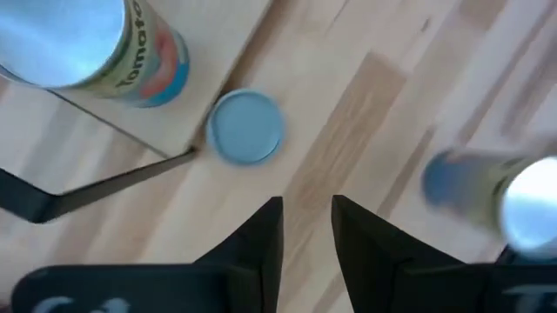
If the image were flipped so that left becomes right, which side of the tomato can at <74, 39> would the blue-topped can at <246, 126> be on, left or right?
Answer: Left.
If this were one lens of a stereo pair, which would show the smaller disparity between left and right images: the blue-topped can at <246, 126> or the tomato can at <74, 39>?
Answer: The blue-topped can.
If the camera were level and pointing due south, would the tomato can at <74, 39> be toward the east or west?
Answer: East.
